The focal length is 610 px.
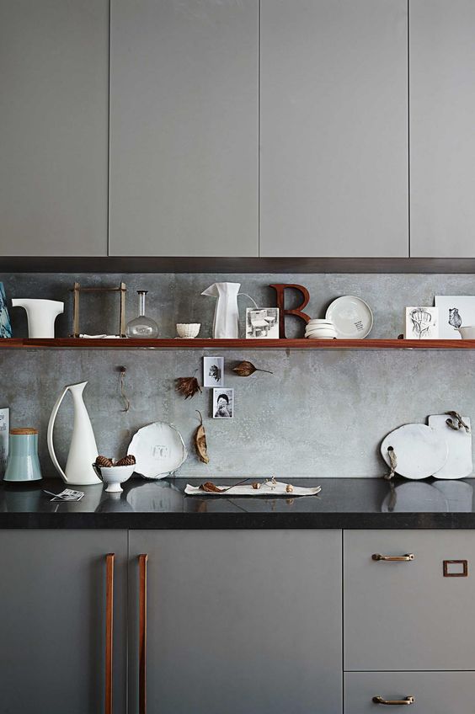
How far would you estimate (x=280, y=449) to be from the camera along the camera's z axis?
7.80ft

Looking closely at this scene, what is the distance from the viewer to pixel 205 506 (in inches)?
74.0

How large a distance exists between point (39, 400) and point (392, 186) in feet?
4.99

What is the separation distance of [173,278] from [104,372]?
18.0 inches

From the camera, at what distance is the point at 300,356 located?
7.87 ft

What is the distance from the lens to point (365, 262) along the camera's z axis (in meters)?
2.14

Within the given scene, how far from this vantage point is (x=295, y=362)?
2.40 m

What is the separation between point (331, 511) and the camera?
1.80 meters

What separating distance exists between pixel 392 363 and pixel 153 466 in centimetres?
101

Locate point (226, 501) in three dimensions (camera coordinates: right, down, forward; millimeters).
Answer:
(-36, 462, 1962)

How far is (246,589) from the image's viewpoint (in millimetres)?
1784

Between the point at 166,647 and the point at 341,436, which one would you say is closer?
the point at 166,647

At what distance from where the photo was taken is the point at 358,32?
80.3 inches

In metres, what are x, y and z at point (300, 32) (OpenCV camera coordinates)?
(0.21, -1.08, 2.03)

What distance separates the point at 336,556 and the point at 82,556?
2.42ft

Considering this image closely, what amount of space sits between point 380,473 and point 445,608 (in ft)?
2.15

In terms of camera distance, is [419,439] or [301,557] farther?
[419,439]

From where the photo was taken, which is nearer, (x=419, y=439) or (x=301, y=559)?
(x=301, y=559)

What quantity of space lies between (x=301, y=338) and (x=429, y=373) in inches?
20.6

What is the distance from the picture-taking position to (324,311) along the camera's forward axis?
2.39 metres

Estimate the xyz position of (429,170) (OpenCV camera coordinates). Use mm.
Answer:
(636, -620, 2035)
